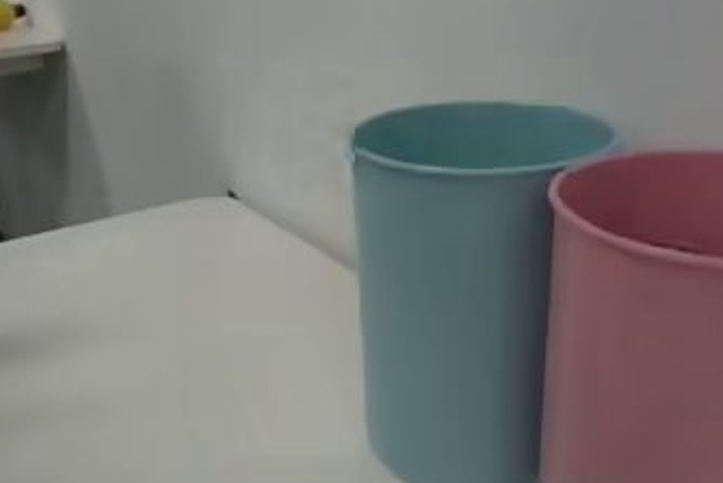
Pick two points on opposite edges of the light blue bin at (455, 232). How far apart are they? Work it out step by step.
Real size ≈ 26.1 cm
Opposite edges: (404, 479), (492, 104)
Apparent size = √((492 - 404)² + (479 - 104)²) = 385 px
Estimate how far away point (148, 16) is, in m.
1.222
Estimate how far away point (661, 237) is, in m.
0.475
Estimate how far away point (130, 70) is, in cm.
135.9
